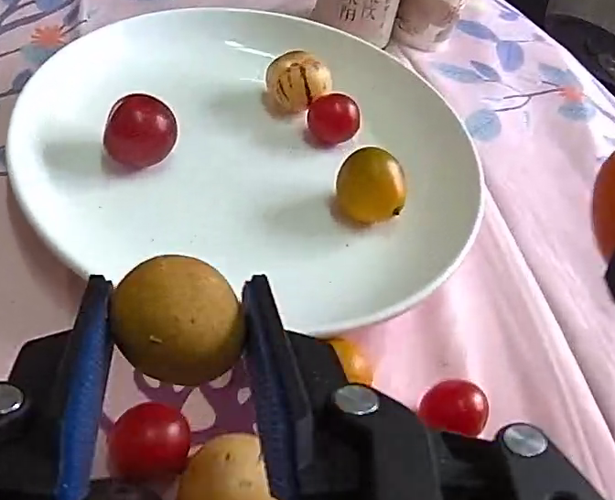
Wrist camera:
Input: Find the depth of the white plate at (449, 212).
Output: 291 mm.
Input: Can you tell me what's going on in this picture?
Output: A black gripper is pinching a small round object in front of a plate, with other small round fruit-like items on the plate and on the patterned cloth around it.
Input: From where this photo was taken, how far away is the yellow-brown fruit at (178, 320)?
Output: 105 mm.
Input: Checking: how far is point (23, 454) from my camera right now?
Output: 70 mm.
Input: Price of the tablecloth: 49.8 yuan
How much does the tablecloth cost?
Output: 49.8 yuan
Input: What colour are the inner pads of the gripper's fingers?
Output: Blue
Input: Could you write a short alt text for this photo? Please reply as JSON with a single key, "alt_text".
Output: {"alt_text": "A robotic gripper holds a small round brown item near a plate with several small round fruits on a floral cloth."}
